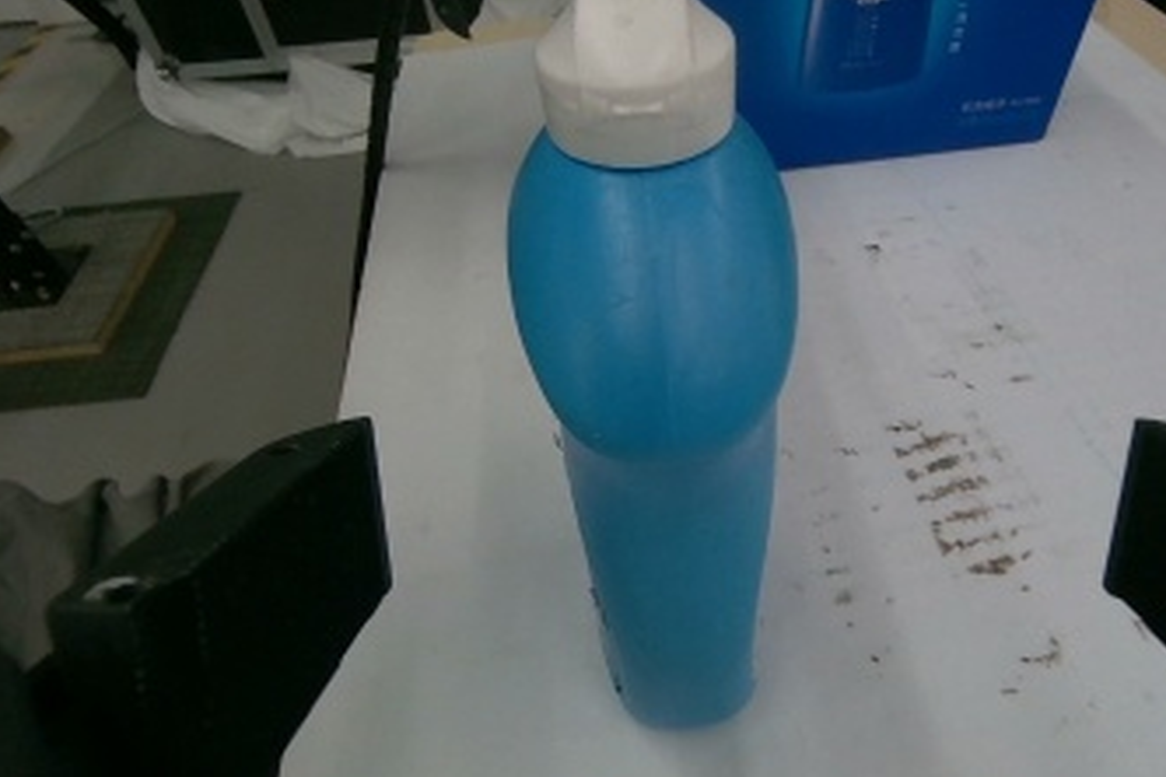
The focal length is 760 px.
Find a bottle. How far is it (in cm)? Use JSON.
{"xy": [663, 386], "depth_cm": 12.2}
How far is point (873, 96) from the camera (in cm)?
40.7
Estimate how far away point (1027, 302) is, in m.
0.353
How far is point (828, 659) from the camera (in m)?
0.245
